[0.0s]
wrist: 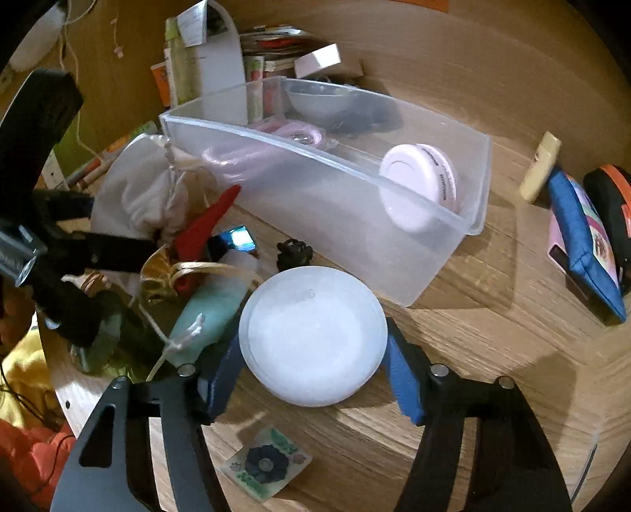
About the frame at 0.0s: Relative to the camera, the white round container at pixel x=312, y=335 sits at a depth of 9.5 centimetres.
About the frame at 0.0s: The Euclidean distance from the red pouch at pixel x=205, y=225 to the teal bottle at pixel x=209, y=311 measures 4.2 centimetres.
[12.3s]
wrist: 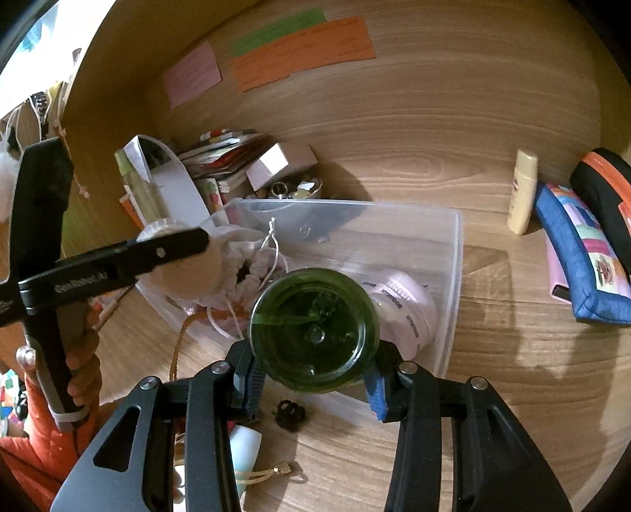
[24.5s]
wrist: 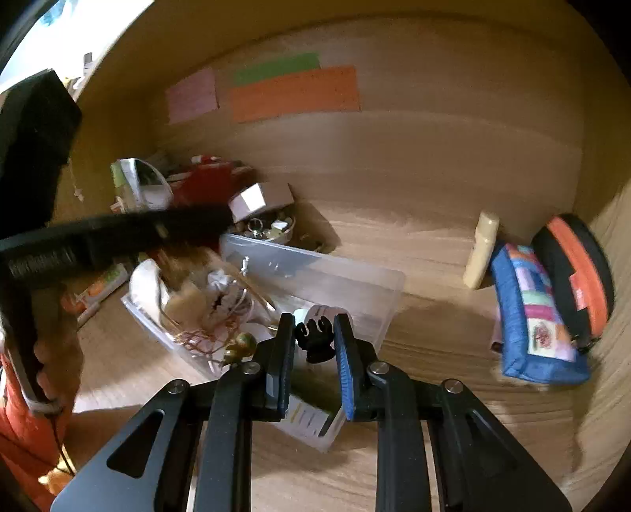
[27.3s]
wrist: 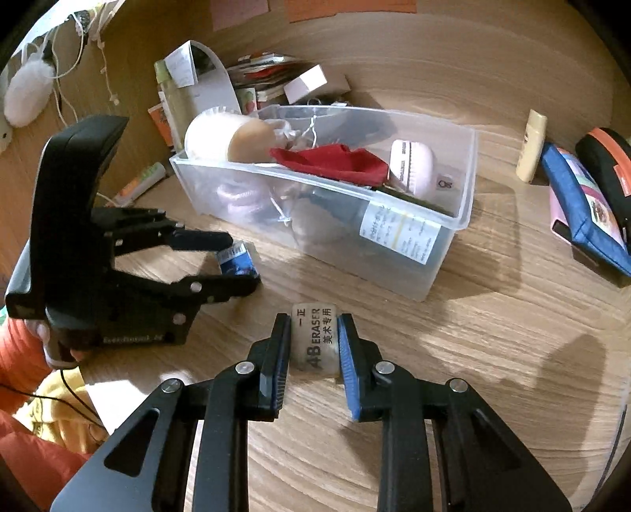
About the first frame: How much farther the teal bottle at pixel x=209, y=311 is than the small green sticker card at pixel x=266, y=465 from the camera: 3.3 centimetres.
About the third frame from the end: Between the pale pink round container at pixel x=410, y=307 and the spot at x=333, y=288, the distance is 6.7 centimetres.
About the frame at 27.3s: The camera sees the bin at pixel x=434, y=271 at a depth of 12.2 centimetres.
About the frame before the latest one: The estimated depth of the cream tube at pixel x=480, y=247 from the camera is 23.8 centimetres.
